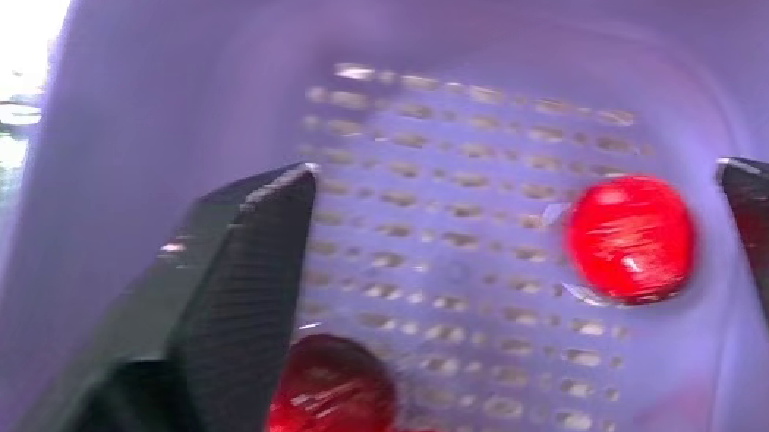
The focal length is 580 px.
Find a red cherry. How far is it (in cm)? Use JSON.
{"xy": [630, 223], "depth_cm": 14.1}
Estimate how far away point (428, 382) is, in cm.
14.8
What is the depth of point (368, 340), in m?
0.15
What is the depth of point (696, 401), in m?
0.15
